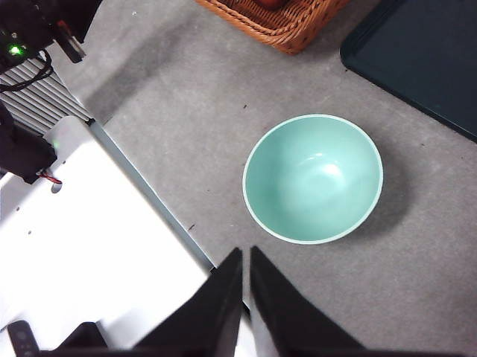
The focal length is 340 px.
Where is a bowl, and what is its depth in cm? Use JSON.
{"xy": [311, 182], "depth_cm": 34.2}
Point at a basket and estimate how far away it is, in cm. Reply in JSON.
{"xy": [288, 27], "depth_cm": 34.6}
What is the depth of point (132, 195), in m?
0.416
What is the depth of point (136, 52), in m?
0.515
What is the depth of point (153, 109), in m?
0.458
